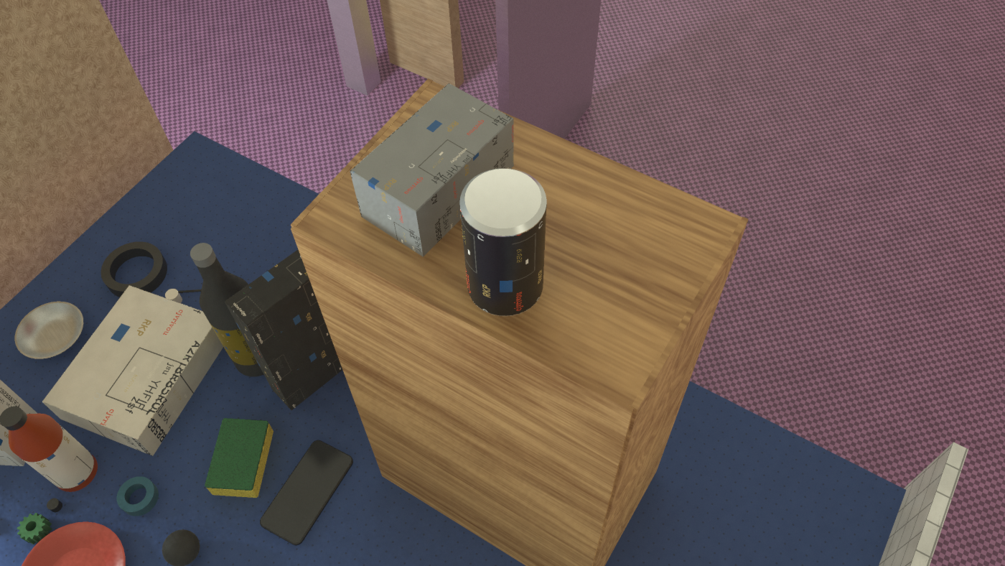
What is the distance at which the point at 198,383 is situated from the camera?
1397mm

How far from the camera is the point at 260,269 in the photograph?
152.5 cm

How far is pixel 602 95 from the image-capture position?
293.4 cm

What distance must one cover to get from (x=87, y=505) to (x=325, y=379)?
39.6 centimetres

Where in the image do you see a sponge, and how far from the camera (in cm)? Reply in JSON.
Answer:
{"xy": [239, 457], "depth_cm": 128.9}

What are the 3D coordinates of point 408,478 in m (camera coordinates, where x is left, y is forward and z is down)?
(0.136, 1.230, 0.281)

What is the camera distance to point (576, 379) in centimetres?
69.5

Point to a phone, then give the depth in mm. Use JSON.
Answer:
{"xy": [306, 492], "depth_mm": 1288}

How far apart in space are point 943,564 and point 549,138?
1776 millimetres

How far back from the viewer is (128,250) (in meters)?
1.525

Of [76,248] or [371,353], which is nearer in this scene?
[371,353]

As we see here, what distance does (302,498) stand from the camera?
1284mm

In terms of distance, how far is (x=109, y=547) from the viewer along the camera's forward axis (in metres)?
1.243

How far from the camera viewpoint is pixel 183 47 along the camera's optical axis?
3103 mm

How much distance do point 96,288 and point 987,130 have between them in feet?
8.890

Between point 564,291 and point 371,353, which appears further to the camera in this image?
point 371,353

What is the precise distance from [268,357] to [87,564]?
1.313ft

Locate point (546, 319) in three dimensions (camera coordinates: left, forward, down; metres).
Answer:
(-0.038, 0.727, 0.031)

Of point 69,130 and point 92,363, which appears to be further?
point 69,130
